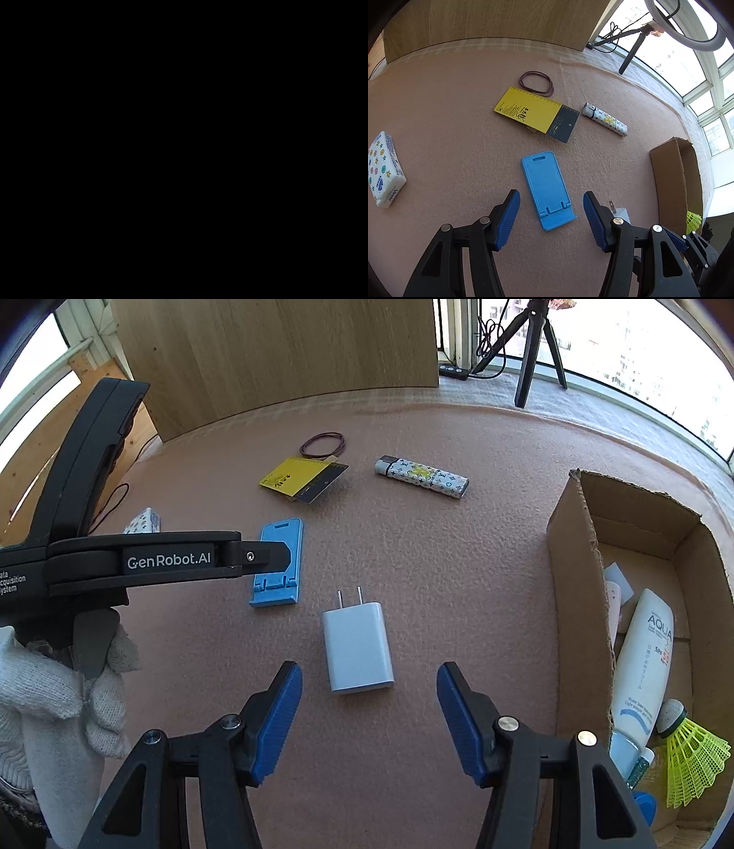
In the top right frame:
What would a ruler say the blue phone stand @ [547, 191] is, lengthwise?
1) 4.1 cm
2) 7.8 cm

2

